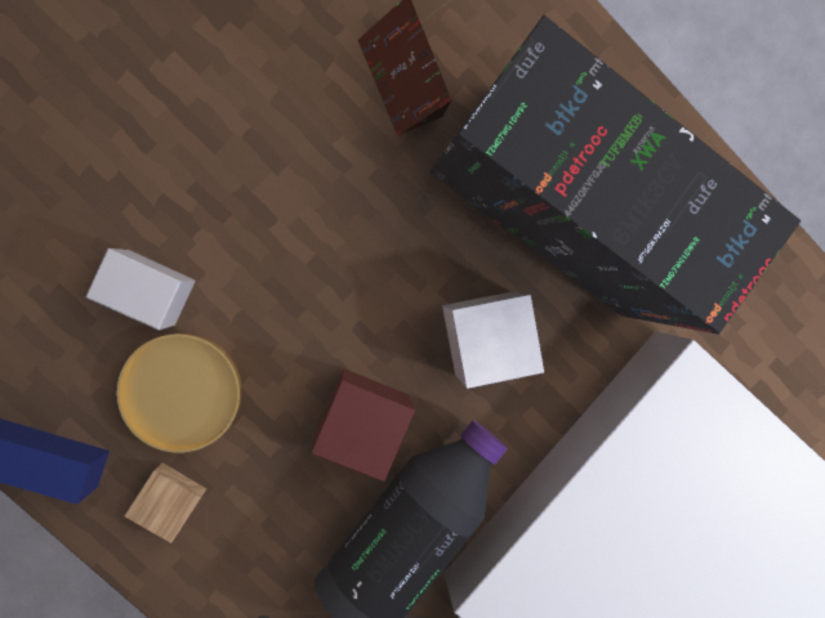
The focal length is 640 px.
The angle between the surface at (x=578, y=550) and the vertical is 90°.
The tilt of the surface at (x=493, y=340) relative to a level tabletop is 0°.
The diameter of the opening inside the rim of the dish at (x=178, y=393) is 77 mm.
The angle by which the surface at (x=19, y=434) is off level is 90°.
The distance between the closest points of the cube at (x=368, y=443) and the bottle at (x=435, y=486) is 9 mm.
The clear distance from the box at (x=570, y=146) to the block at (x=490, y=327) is 33 mm.
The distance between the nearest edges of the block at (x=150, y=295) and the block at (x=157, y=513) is 97 mm.
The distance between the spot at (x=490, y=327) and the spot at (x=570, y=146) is 129 mm.
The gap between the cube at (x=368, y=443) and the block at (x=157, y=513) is 85 mm.
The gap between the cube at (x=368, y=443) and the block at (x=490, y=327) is 36 mm.
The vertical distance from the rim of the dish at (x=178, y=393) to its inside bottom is 9 mm.
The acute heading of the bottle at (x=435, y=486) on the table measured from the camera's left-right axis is 51°.
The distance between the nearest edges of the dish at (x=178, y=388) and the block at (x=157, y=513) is 13 mm.
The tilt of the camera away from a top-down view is 6°.
